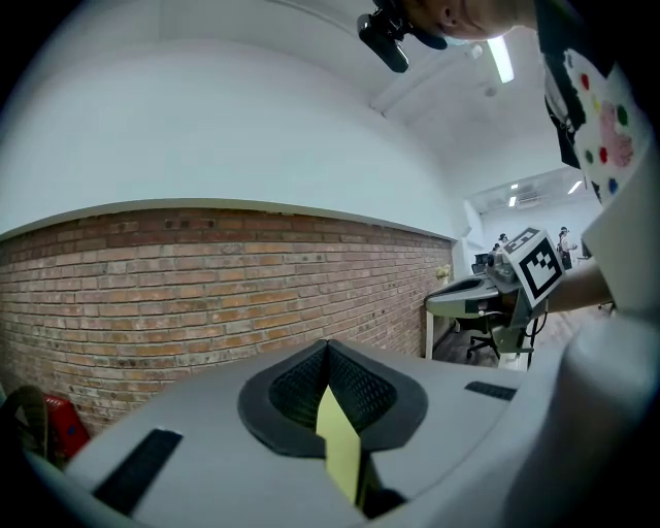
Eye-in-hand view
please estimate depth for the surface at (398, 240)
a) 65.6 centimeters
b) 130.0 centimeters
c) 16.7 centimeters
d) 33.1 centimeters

b)

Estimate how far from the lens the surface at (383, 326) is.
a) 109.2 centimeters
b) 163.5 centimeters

a)

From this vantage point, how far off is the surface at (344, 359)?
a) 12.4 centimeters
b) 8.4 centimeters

b)

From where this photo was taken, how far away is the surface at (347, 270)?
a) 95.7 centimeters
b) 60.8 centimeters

a)

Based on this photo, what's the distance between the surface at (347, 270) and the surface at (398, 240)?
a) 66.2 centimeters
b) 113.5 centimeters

a)

